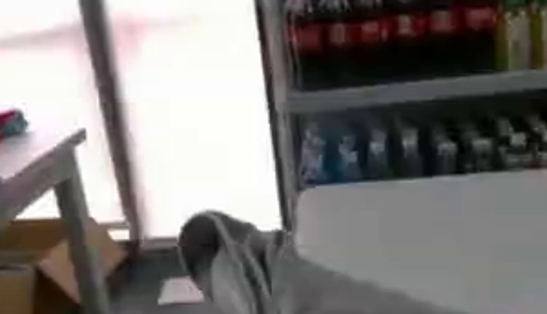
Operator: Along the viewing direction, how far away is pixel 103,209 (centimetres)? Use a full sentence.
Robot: Relative to the camera, pixel 103,209 sits at a depth of 222.7 cm.
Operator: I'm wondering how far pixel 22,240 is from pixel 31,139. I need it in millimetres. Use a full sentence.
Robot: The estimated distance from pixel 22,240 to pixel 31,139 is 1311 mm.
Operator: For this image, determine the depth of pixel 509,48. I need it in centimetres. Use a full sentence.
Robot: The range from the camera to pixel 509,48 is 129.5 cm.
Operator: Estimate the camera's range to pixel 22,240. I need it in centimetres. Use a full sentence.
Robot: The range from the camera to pixel 22,240 is 216.2 cm.
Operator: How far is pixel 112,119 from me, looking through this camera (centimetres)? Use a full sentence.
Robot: Relative to the camera, pixel 112,119 sits at a depth of 205.7 cm.
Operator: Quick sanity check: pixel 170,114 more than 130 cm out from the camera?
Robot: Yes.
